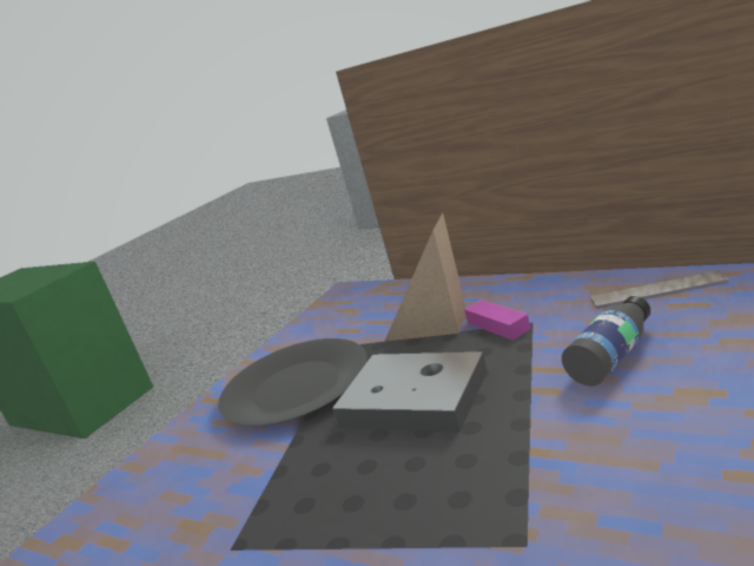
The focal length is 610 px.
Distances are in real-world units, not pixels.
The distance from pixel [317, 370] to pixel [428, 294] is 17.1 centimeters.
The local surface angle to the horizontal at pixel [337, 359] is 20 degrees.
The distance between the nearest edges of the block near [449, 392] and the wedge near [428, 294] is 7.8 centimeters.
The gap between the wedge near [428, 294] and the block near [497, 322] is 0.7 centimeters.
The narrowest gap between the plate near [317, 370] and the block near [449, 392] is 0.6 centimeters.
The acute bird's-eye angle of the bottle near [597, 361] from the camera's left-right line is 45 degrees.
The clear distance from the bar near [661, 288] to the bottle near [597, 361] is 5.3 centimeters.
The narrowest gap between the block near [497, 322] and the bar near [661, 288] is 8.3 centimeters.
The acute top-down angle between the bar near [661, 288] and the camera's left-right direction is 5 degrees.
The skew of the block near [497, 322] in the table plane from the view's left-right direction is 58 degrees.
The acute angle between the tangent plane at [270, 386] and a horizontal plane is 0 degrees.
